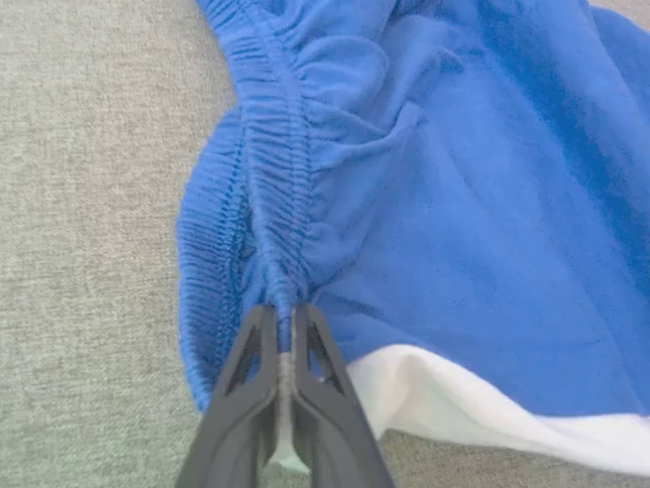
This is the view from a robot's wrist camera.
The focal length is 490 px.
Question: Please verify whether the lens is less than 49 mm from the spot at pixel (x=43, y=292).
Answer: No.

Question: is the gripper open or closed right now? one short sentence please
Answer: the gripper is closed, or nearly so, on the edge of the blue fabric.

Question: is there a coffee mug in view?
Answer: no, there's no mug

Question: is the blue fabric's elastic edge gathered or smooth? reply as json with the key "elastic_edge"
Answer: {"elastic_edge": "gathered"}

